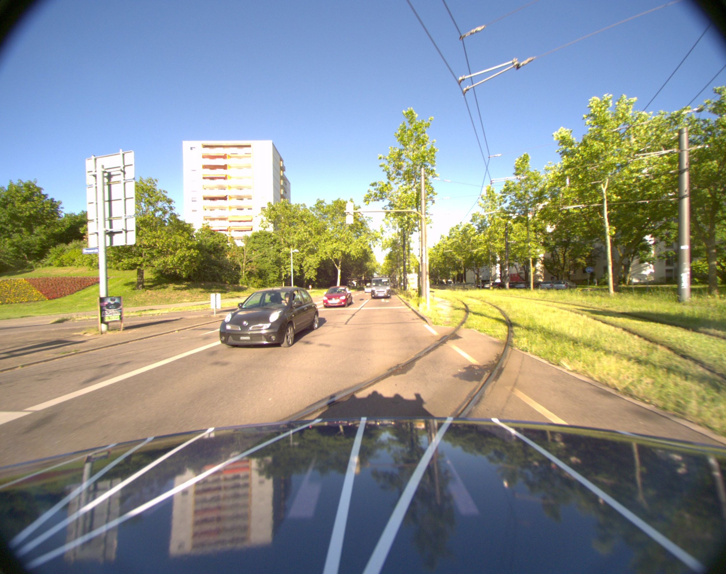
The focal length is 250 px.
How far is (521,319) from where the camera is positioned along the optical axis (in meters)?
8.90

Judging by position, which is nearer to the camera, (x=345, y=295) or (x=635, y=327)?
(x=635, y=327)

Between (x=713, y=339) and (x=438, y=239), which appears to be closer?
(x=713, y=339)

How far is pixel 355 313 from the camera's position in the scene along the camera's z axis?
46.7ft

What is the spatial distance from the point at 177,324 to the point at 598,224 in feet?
131

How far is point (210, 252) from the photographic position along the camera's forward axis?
37066mm

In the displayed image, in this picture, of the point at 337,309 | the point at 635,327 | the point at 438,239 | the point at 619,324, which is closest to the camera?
the point at 635,327

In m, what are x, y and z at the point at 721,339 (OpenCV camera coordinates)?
(8.05, 1.11, 5.75)

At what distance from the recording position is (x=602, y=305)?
38.9ft

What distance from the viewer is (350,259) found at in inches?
2386

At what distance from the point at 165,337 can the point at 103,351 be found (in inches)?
72.9

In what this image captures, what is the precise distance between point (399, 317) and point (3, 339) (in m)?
14.2

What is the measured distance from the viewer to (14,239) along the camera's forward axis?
2828 cm

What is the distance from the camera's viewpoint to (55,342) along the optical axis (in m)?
8.12

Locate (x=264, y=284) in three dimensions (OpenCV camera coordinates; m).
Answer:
(-16.49, -0.85, 42.23)

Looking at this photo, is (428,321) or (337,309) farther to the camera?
(337,309)

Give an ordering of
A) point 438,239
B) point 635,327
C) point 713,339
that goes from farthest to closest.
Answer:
point 438,239
point 635,327
point 713,339

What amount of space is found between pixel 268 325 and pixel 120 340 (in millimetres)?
5976

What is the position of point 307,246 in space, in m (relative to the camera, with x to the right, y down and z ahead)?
(-11.57, -8.82, 52.15)

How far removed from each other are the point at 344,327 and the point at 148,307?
22.3m

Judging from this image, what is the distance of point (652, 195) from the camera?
24.3 m

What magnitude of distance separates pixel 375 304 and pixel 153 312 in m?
15.5

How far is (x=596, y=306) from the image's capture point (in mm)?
12029
